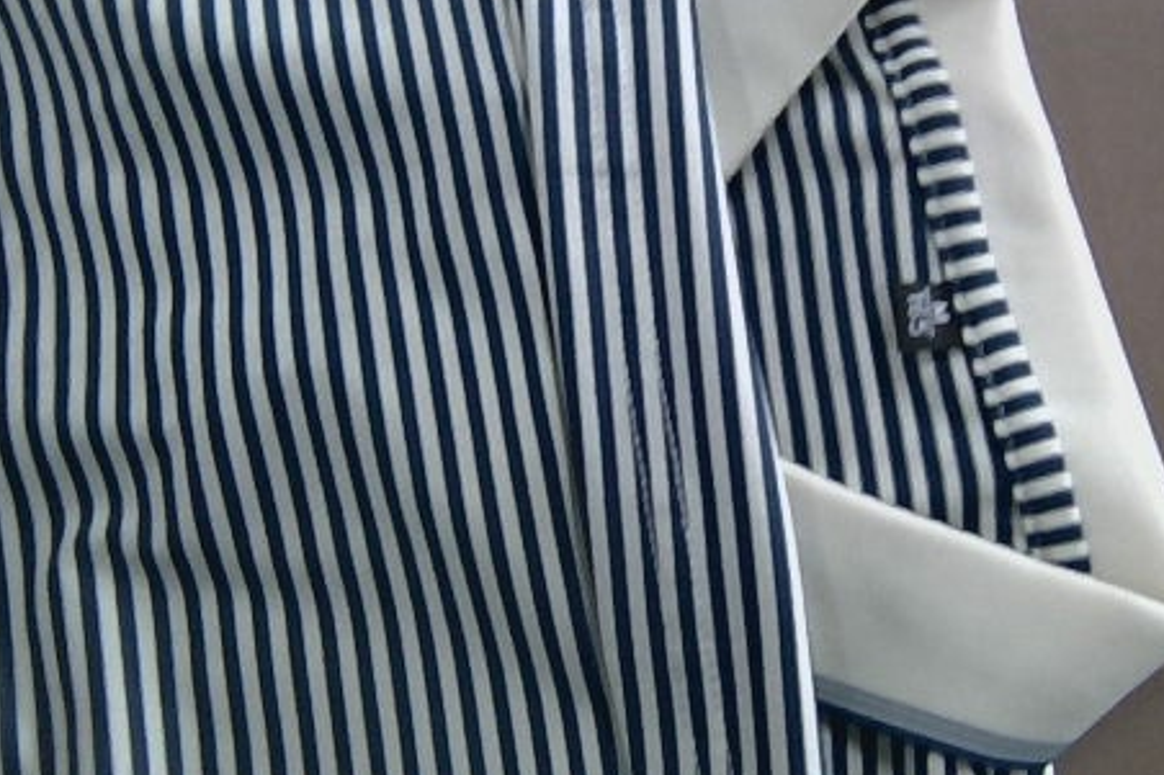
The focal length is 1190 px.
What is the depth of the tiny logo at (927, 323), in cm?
24.2
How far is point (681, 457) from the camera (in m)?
0.221
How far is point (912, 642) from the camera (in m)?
0.221
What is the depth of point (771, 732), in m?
0.213
